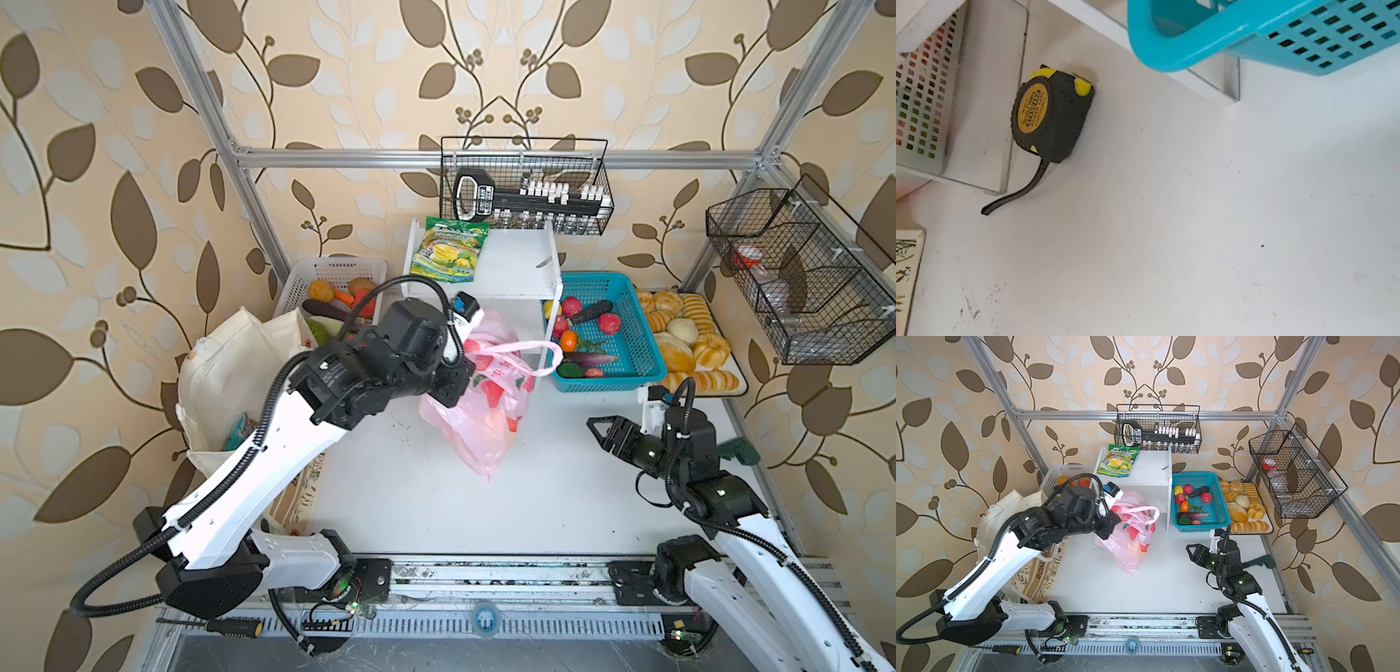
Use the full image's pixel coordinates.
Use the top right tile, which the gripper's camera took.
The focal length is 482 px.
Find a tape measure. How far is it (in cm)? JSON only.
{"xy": [1051, 110], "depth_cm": 39.2}
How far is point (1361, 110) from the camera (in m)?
0.24
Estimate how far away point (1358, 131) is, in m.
0.24
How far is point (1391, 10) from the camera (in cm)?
19.7
